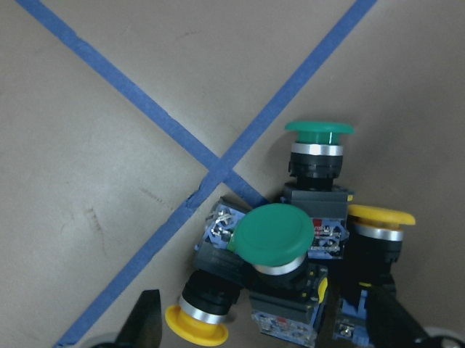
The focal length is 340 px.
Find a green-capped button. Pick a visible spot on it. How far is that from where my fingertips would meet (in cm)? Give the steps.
Where the fingertips would meet: pixel (260, 295), depth ≈ 16.0 cm
Green-capped button: pixel (273, 235), depth ≈ 16.0 cm
Ahead = object depth − fingertip depth = 16.0 − 16.0 = 0.0 cm
Right of the fingertips ≈ 0.6 cm
Down from the fingertips ≈ -2.9 cm
Distance = √(ahead² + right² + down²) = √(0.0² + 0.6² + (-2.9)²) = 3.0 cm
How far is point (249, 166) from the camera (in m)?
0.213
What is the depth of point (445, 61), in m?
0.212
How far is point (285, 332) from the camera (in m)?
0.186
